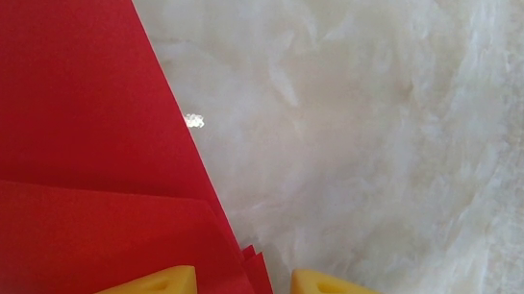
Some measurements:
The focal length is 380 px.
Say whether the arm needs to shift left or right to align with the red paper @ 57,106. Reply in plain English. The side of the gripper that the red paper @ 57,106 is on is the left.
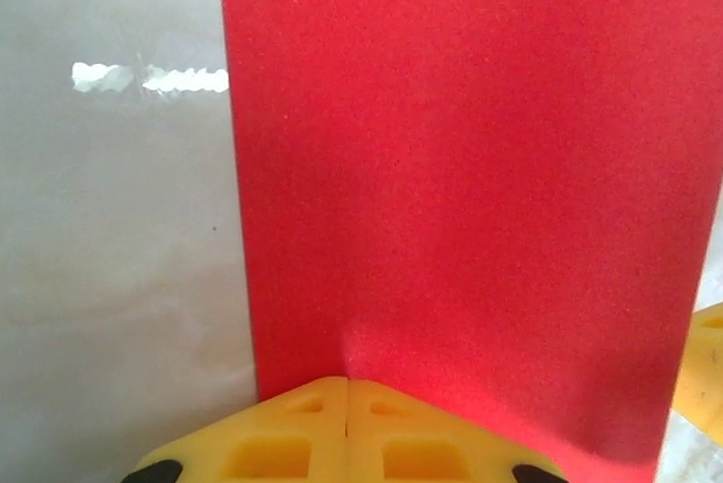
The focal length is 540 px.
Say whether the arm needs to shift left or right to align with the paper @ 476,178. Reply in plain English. The side of the gripper that the paper @ 476,178 is on is the right.
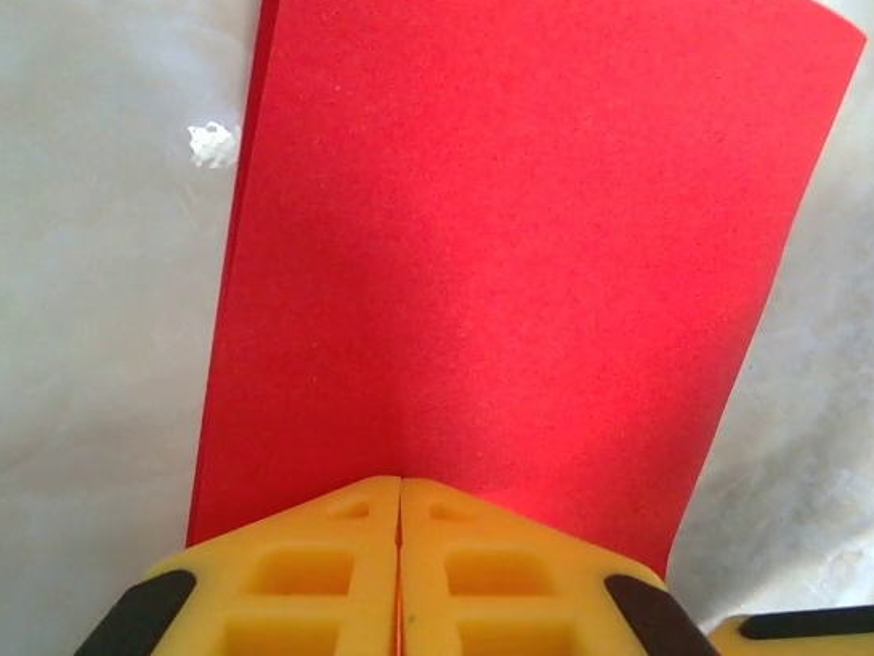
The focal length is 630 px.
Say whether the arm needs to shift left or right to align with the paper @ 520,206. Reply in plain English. The side of the gripper that the paper @ 520,206 is on is the right.
